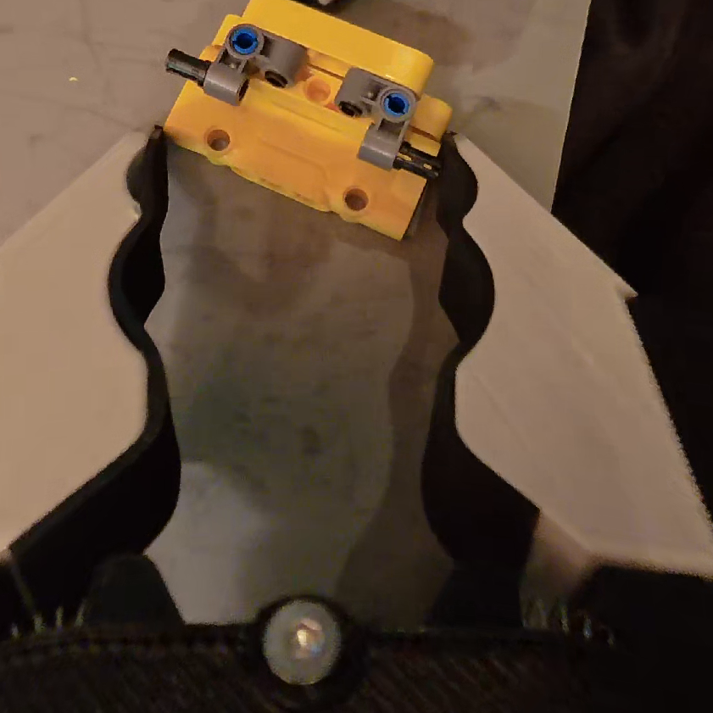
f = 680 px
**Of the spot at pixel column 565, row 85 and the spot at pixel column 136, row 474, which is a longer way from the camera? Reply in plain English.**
Seen from the camera, of the spot at pixel column 565, row 85 and the spot at pixel column 136, row 474 the further one is the spot at pixel column 565, row 85.

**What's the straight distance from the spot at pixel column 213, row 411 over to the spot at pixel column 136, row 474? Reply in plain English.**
The direct distance between the spot at pixel column 213, row 411 and the spot at pixel column 136, row 474 works out to 7.4 centimeters.

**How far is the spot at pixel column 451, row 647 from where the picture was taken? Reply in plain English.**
The scene depth at the spot at pixel column 451, row 647 is 5.9 centimeters.

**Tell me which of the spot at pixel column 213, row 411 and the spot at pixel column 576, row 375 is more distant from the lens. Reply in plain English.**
From the camera's viewpoint, the farther of the spot at pixel column 213, row 411 and the spot at pixel column 576, row 375 is the spot at pixel column 213, row 411.

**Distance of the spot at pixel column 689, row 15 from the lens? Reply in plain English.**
The camera is separated from the spot at pixel column 689, row 15 by 24.9 centimeters.

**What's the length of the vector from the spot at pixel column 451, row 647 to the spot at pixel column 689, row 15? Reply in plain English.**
The segment joining the spot at pixel column 451, row 647 and the spot at pixel column 689, row 15 has a length of 27.3 centimeters.

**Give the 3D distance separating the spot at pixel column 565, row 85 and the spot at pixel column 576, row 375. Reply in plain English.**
The estimated distance from the spot at pixel column 576, row 375 to the spot at pixel column 565, row 85 is 9.7 centimeters.

